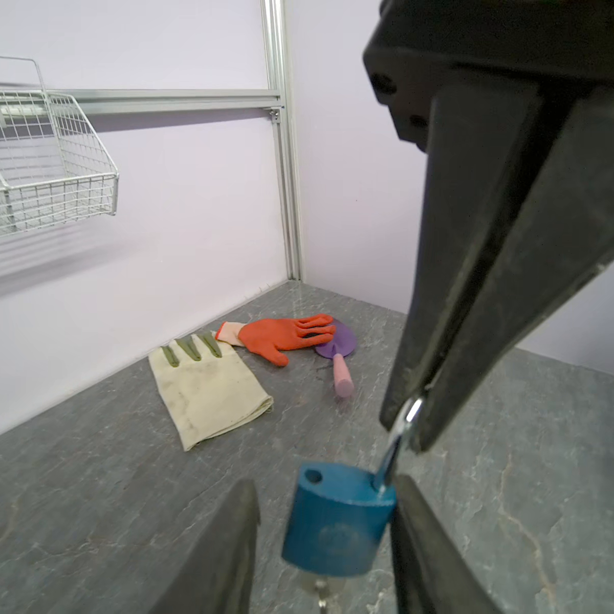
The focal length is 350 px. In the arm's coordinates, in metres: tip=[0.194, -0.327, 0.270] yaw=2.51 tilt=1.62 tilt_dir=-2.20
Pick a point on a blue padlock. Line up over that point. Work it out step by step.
Blue padlock: pixel (342, 512)
Going straight down, the gripper lands at: (313, 501)
Error right in the image ≈ 0.007 m
Error up in the image ≈ -0.011 m
Image right, in the arm's axes = (cos(yaw), sin(yaw)) = (cos(2.51), sin(2.51)) = (-0.807, 0.590)
Image up, in the arm's axes = (-sin(yaw), cos(yaw)) = (-0.590, -0.807)
Move = error right × image right + error up × image up = 0.007 × (-0.807, 0.590) + (-0.011) × (-0.590, -0.807) = (0.001, 0.013) m
Target = tip + move = (0.194, -0.327) + (0.001, 0.013) = (0.195, -0.314) m
Length of the move = √(0.001² + 0.013²) = 0.013 m
Already lined up (within 0.02 m)? 0.013 < 0.02, so yes
